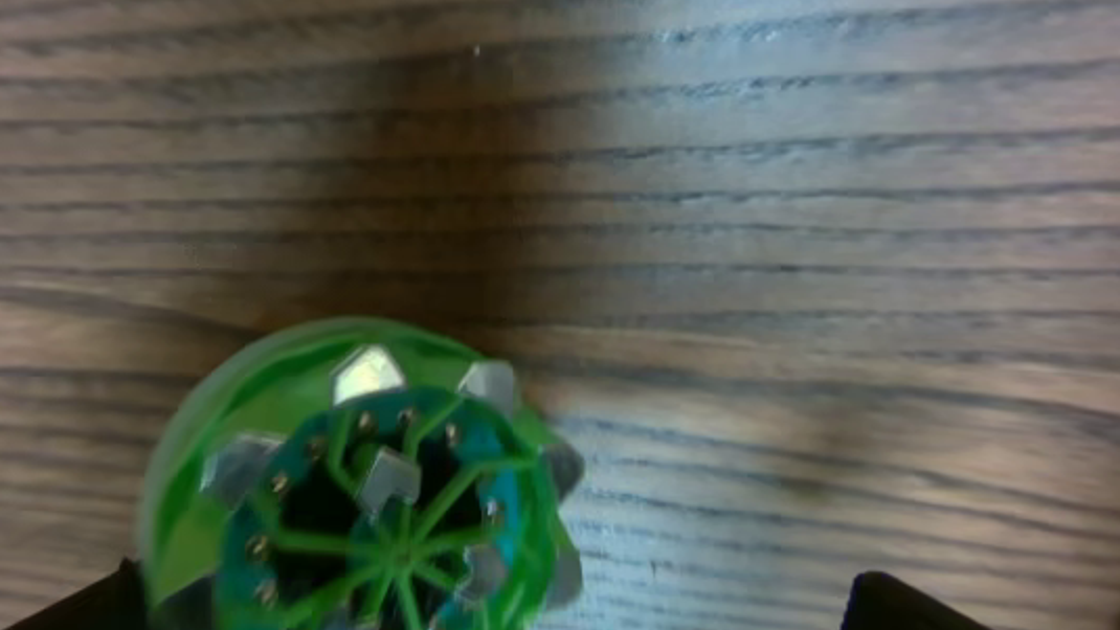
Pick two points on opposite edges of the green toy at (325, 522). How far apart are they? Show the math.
Physical size ≈ 5.2 cm
Edge pixels: (141, 519), (562, 527)
Size in the image = √((562 - 141)² + (527 - 519)²) = 421 px
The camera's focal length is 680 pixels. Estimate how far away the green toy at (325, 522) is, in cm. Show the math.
Distance = focal length · physical size / size in the image = 680 · 5.2 / 421 = 8.4 cm
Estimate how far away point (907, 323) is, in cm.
9.8
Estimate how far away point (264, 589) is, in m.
0.08
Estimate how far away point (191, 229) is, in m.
0.10
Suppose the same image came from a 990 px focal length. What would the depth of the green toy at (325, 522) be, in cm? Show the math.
Distance = focal length · physical size / size in the image = 990 · 5.2 / 421 = 12.2 cm
